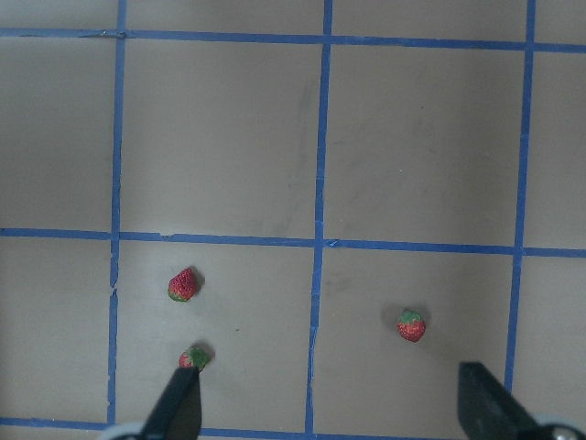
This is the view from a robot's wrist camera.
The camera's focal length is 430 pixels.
<question>Not the pixel distance, the real one: how far is point (565, 106) from point (488, 85) (cm)? No need to be exact. Leave out the unit.</question>
<answer>9</answer>
<question>Please tell me the depth of point (116, 235) as seen from the camera. I need it in cm. No need to be exact. Leave out the unit.</question>
<answer>51</answer>
<question>Where along the depth axis is point (387, 271), counting from the camera (cm)? No need to be exact. Leave out the unit.</question>
<answer>51</answer>
<question>How far is point (116, 235) from point (495, 142) (cm)? No need to be exact. Leave out the unit.</question>
<answer>46</answer>
<question>From the camera, how far is point (565, 106) (cm)? No need to be exact. Leave out the unit.</question>
<answer>49</answer>
<question>How far off is point (495, 142) from whoever took this picture (cm)? No need to be exact. Leave out the unit.</question>
<answer>49</answer>
<question>Depth estimate for point (488, 85), please. I need it in cm. No need to be exact. Leave out the unit.</question>
<answer>49</answer>
